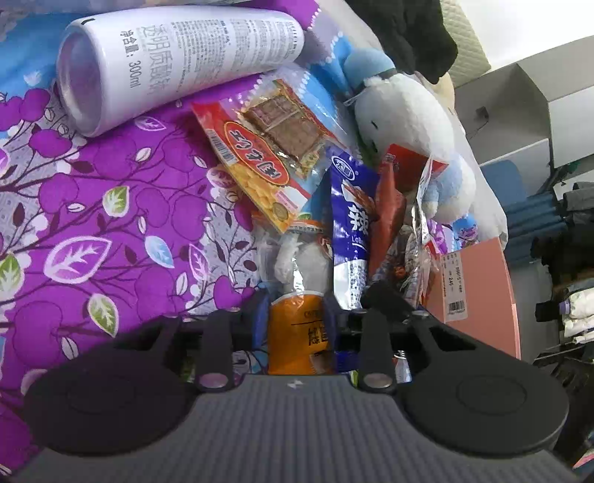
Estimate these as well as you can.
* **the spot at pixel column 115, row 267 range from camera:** 9 cm
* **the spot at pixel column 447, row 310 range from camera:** 29 cm
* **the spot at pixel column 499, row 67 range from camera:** 132 cm
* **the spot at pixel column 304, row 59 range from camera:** 26 cm
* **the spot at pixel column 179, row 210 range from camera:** 13 cm
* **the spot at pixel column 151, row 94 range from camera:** 10 cm
